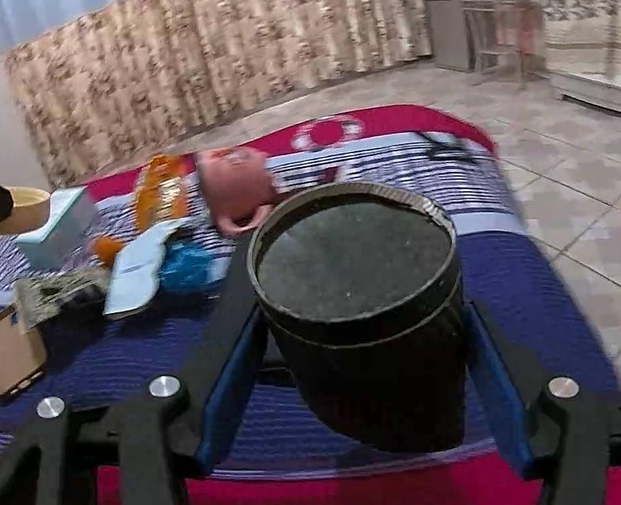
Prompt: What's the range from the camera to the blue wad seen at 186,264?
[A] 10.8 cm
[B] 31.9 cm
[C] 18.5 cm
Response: [B] 31.9 cm

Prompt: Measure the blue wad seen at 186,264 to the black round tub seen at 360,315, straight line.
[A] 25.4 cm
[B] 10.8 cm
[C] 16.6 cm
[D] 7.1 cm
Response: [A] 25.4 cm

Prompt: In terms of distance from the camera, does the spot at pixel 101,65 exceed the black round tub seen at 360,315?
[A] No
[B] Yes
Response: [B] Yes

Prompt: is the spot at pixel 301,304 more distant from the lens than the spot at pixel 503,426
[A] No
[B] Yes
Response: [B] Yes

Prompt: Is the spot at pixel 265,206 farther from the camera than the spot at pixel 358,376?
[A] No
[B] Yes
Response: [B] Yes

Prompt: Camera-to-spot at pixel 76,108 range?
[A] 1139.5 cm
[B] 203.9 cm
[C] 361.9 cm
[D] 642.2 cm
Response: [B] 203.9 cm

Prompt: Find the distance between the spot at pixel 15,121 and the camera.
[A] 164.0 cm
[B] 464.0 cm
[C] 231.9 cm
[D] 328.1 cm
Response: [A] 164.0 cm

